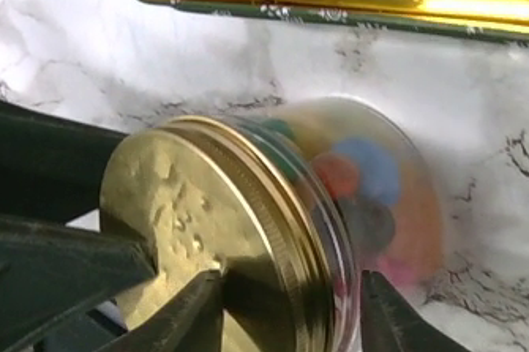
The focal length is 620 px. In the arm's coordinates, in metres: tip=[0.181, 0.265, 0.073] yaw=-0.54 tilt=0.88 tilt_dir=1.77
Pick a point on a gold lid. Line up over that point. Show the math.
Gold lid: at (188, 183)
Going straight down, the gripper lands at: (291, 288)
Offset right in the picture ≈ -0.024 m
Offset up in the picture ≈ 0.024 m
Picture right, in the arm's axes = (cos(yaw), sin(yaw)) = (cos(-0.54), sin(-0.54)) = (0.858, -0.514)
Picture up, in the arm's axes = (-sin(yaw), cos(yaw)) = (0.514, 0.858)
Move = offset right * picture right + offset up * picture up = -0.024 * (0.858, -0.514) + 0.024 * (0.514, 0.858) = (-0.008, 0.033) m
New position = tip + move = (0.181, 0.265) + (-0.008, 0.033) = (0.173, 0.298) m
Distance to move = sqrt((-0.008)^2 + 0.033^2) = 0.034 m
Lined up already (within 0.02 m)? 0.034 >= 0.02, so no
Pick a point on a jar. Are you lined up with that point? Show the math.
Jar: at (289, 199)
Going straight down, the gripper lands at: (291, 288)
Offset right in the picture ≈ 0.000 m
Offset up in the picture ≈ 0.022 m
Picture right, in the arm's axes = (cos(yaw), sin(yaw)) = (cos(-0.54), sin(-0.54)) = (0.858, -0.514)
Picture up, in the arm's axes = (-sin(yaw), cos(yaw)) = (0.514, 0.858)
Move = offset right * picture right + offset up * picture up = 0.000 * (0.858, -0.514) + 0.022 * (0.514, 0.858) = (0.011, 0.019) m
New position = tip + move = (0.181, 0.265) + (0.011, 0.019) = (0.192, 0.284) m
Distance to move = sqrt(0.011^2 + 0.019^2) = 0.022 m
Lined up (within 0.02 m)? 0.022 >= 0.02, so no
